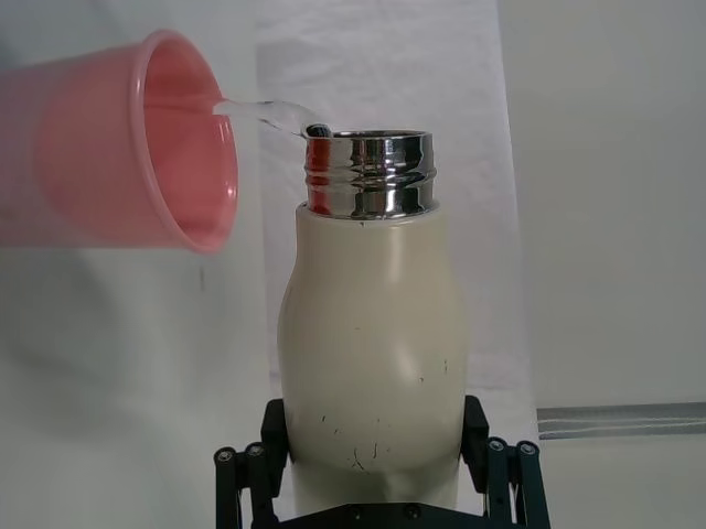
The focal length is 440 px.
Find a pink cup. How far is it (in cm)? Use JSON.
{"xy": [122, 154], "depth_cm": 10.8}
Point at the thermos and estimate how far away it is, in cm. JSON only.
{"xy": [374, 365], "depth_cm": 13.1}
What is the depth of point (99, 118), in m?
0.11
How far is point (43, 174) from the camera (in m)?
0.11
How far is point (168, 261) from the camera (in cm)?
27.7
